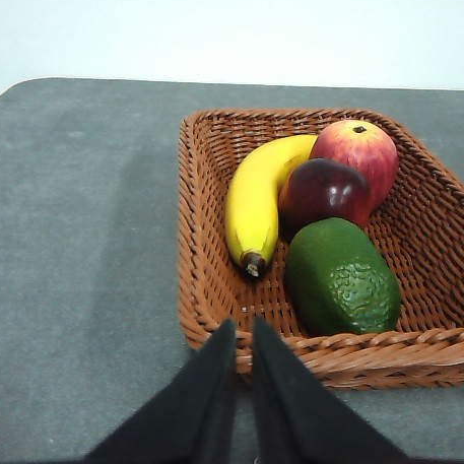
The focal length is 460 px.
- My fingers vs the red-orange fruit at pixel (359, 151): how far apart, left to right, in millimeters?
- Right: 85 millimeters.
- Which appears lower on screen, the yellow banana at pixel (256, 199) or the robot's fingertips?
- The robot's fingertips.
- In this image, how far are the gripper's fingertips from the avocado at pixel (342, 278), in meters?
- ~0.127 meters.
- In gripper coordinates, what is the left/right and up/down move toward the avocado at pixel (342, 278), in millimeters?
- Right: 50 millimeters / down: 41 millimeters.
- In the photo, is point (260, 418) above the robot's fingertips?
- No.
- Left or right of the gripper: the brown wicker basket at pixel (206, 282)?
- Left.
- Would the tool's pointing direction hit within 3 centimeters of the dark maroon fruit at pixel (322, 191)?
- No.
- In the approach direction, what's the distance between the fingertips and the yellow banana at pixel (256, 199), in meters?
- ~0.198 meters.
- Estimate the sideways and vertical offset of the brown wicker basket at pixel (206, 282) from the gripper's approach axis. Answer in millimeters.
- Left: 20 millimeters / down: 39 millimeters.
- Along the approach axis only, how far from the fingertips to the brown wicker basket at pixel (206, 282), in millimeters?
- ~101 millimeters.
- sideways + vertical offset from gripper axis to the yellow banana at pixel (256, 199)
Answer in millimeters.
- Right: 7 millimeters / down: 27 millimeters.
